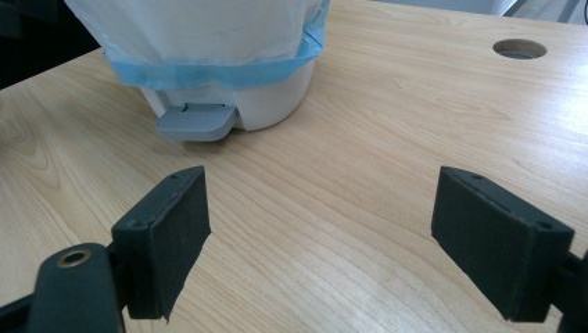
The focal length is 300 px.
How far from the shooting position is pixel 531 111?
25.4cm

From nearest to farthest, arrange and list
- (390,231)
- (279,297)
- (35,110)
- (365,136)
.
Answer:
1. (279,297)
2. (390,231)
3. (365,136)
4. (35,110)

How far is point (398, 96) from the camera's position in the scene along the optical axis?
29.4 cm

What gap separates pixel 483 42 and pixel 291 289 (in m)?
0.351

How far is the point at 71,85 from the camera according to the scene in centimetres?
41.1

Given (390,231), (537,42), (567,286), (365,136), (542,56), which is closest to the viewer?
(567,286)

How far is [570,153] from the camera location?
0.219m

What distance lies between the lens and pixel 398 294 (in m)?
0.167

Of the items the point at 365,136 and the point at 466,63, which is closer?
the point at 365,136

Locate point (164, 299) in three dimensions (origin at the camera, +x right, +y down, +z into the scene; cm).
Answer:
(-3.0, 3.1, 6.9)

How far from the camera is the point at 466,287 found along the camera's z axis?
0.164m

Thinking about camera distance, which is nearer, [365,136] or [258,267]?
[258,267]

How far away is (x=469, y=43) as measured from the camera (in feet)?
1.137

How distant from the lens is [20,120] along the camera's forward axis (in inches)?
14.30

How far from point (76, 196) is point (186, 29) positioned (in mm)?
170

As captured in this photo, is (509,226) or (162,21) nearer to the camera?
(509,226)

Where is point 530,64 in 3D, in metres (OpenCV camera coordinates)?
(0.239, -0.102, 0.301)

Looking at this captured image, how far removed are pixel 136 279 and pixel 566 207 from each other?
9.50 inches

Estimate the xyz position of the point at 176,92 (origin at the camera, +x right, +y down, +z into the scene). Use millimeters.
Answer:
(-103, -65, 266)

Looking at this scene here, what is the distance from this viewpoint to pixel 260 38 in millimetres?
215

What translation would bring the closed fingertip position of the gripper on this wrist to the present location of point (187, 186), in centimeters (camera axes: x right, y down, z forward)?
(-3.8, -0.1, -2.8)

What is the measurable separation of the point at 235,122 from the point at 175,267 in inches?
7.98

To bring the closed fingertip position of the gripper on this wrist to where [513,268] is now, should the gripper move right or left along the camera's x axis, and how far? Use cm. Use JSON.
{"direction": "right", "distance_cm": 4.1}

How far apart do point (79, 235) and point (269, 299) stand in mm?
158

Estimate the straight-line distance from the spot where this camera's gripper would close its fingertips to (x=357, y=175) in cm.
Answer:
12.5

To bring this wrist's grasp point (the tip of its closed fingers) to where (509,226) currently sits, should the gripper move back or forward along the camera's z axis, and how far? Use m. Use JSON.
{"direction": "back", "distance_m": 0.044}

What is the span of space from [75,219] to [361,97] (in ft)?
0.890
